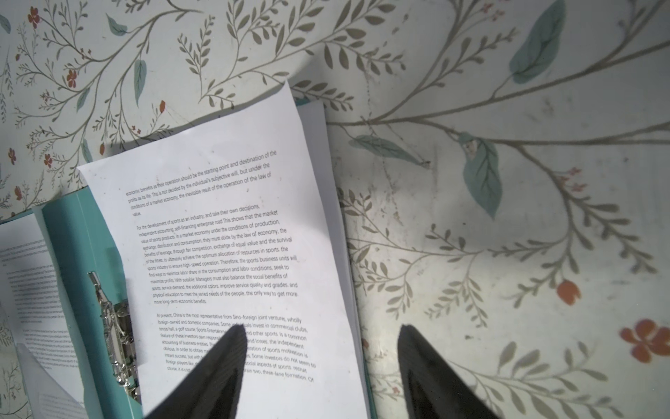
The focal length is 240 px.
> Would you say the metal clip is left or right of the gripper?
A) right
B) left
B) left
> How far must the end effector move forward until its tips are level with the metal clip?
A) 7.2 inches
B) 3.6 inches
B) 3.6 inches
